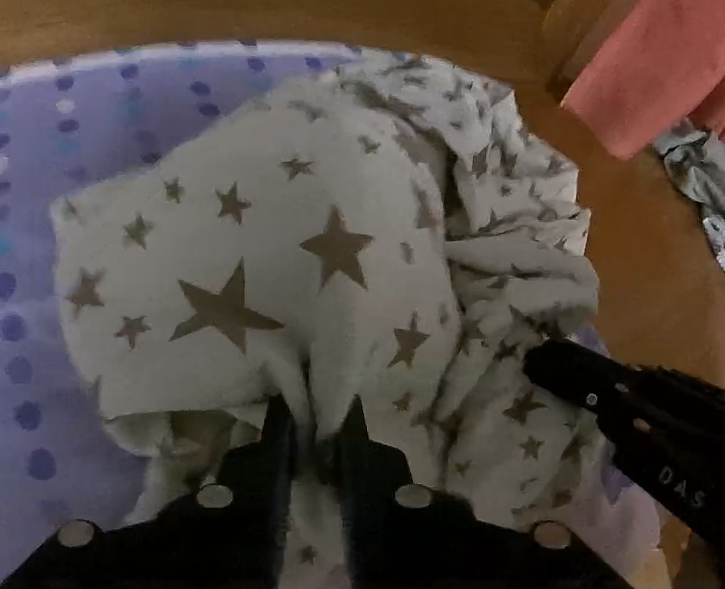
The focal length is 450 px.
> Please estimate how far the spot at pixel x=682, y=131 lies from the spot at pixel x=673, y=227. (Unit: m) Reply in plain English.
About 0.196 m, straight-line.
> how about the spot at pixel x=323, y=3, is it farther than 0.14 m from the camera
yes
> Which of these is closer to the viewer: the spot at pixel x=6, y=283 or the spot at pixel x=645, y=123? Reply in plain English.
The closer one is the spot at pixel x=6, y=283.
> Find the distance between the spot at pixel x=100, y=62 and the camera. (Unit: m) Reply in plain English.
The camera is 0.217 m from the spot at pixel x=100, y=62.
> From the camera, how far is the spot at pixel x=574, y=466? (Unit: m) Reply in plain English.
It's about 0.173 m away.
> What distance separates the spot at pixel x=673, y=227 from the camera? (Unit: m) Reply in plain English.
0.430 m or so.
